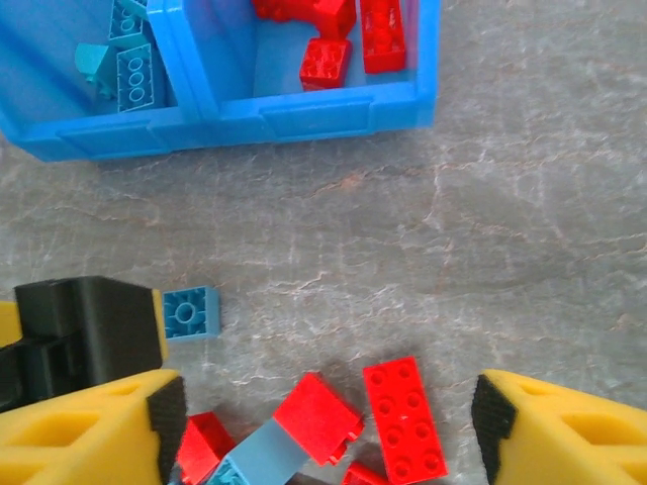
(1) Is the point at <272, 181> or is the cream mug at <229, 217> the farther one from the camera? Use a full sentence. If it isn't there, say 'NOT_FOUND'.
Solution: NOT_FOUND
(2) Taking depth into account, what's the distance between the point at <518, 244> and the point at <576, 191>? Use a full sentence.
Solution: A straight line from the point at <518, 244> to the point at <576, 191> would be 5.6 cm long.
